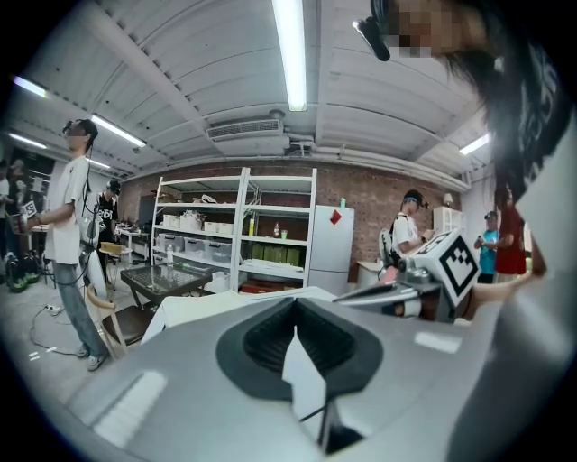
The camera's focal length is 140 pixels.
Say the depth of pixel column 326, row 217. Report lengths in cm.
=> Its depth is about 172.2 cm.
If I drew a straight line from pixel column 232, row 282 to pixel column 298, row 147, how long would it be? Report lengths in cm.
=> Roughly 252.4 cm in a straight line.
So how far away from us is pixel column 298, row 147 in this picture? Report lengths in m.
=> Depth: 2.276 m.
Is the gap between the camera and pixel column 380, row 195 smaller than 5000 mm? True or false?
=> True.
